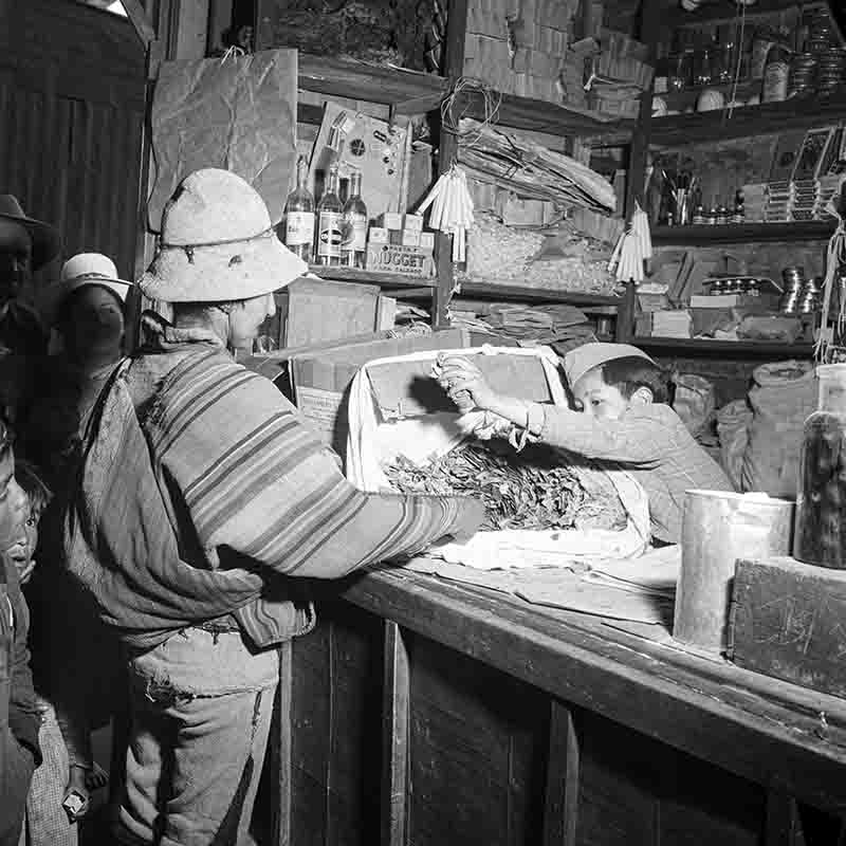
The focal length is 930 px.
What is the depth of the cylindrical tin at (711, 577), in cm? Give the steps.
Opposite edges: (735, 492), (719, 655)
Actual span ≈ 25.0 cm
Span in pixels = √((735 - 719)² + (655 - 492)²) = 164 px
Depth = focal length × actual span / span in pixels = 930 × 25.0 / 164 = 141.8 cm
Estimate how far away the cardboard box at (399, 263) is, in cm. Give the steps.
Opposite edges: (365, 256), (433, 264)
Actual span ≈ 30.2 cm
Span in pixels = √((433 - 365)² + (264 - 256)²) = 68 px
Depth = focal length × actual span / span in pixels = 930 × 30.2 / 68 = 413.0 cm
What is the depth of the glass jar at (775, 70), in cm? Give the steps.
Opposite edges: (779, 45), (772, 102)
Actual span ≈ 28.6 cm
Span in pixels = √((779 - 772)² + (102 - 45)²) = 57 px
Depth = focal length × actual span / span in pixels = 930 × 28.6 / 57 = 466.6 cm
